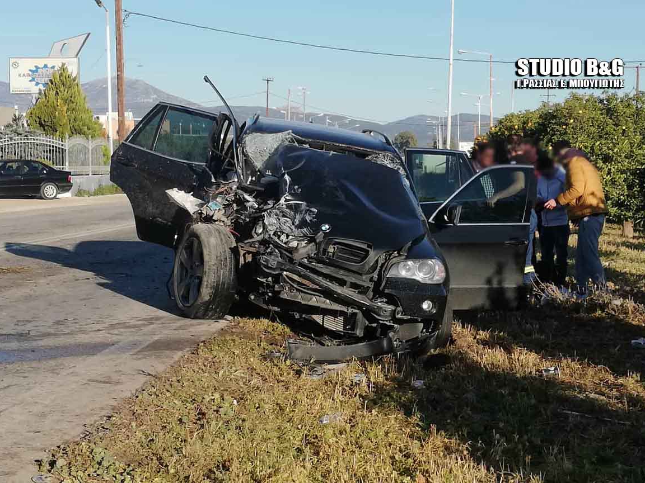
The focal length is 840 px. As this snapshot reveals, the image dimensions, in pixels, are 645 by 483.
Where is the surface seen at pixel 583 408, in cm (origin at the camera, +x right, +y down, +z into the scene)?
(168, 107, 538)

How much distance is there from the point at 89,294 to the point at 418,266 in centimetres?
446

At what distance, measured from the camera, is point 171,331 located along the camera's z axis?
7.57 m

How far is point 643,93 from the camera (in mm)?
23021

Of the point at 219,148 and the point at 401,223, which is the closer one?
the point at 401,223

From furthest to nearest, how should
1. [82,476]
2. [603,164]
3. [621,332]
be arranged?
[603,164] → [621,332] → [82,476]

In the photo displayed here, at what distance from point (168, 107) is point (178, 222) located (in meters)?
1.53

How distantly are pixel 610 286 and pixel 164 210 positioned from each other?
526 cm

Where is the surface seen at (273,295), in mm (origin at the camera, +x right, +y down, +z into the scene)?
(-389, 429, 6668)

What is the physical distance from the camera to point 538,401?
5520mm

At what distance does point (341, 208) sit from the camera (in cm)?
707

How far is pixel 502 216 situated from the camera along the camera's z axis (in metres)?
8.08

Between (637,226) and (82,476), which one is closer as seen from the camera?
(82,476)

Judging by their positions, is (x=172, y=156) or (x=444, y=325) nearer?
(x=444, y=325)

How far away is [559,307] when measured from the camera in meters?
9.01

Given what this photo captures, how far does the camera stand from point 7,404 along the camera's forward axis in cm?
515

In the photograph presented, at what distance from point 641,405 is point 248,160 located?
424 centimetres

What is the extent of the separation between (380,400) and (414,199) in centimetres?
265

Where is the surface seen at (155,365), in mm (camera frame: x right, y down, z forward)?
(-1254, 935, 6304)

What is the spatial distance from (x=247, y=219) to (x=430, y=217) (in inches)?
73.4

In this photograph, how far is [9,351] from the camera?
6.56 metres

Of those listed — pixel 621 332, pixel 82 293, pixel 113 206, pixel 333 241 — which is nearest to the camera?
pixel 333 241

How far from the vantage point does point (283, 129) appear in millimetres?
8457
